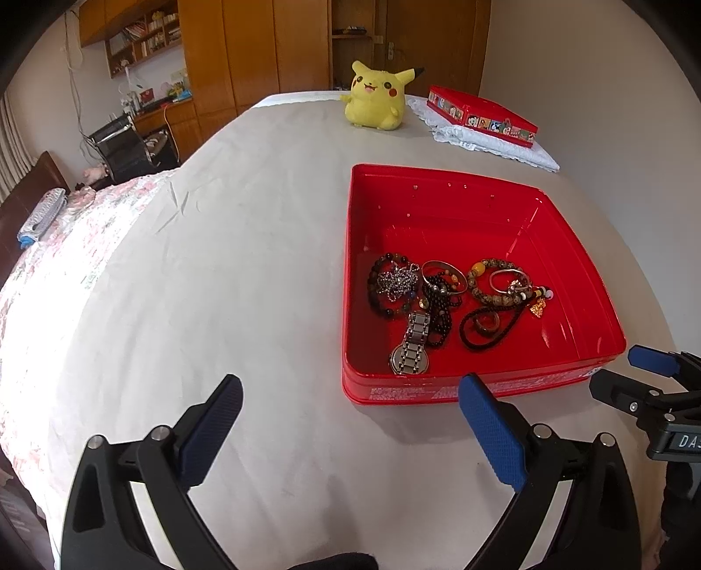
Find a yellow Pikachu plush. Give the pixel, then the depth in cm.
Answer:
(377, 99), 42.7 cm

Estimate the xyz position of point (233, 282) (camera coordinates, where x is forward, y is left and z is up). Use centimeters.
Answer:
(25.4, 11.8, 1.6)

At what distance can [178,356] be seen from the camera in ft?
0.677

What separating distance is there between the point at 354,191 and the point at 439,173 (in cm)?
10.5

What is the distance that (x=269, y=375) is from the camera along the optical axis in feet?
0.661

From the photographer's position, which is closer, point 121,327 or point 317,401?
point 317,401

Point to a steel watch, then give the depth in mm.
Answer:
[412, 349], 208 mm

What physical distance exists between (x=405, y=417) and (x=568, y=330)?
0.683ft

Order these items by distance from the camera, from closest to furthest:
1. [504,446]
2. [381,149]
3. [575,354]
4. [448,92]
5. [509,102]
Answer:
[504,446] → [575,354] → [381,149] → [448,92] → [509,102]

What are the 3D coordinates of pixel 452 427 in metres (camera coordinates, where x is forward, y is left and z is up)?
(0.178, -0.077, -0.098)

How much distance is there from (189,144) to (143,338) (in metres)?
2.327

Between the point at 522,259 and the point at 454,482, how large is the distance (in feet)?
0.856

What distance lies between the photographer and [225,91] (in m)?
1.406

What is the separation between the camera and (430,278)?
0.248 m

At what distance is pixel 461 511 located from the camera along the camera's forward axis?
13.7cm

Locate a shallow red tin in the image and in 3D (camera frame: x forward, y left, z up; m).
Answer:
[438, 193], at (0.288, -0.103, 0.123)

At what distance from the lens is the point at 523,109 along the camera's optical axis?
1200mm

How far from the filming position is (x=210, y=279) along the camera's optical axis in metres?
0.257

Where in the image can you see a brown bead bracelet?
(495, 281)

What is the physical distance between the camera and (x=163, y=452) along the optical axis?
0.177 feet

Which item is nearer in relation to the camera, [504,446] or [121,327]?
[504,446]
